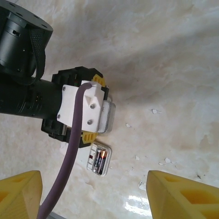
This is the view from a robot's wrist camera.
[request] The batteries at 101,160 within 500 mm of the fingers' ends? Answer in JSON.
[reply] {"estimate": true}
